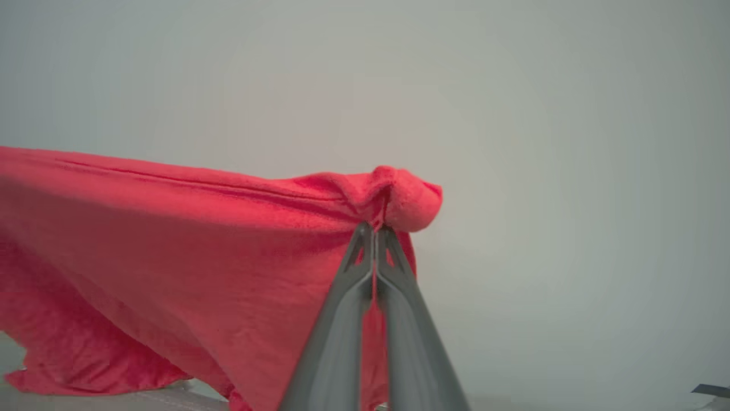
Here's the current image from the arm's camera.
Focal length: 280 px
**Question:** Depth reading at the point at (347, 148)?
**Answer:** 270 mm

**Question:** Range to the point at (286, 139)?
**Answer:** 277 mm

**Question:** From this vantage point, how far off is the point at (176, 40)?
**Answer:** 253 mm

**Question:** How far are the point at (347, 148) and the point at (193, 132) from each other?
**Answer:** 168 mm

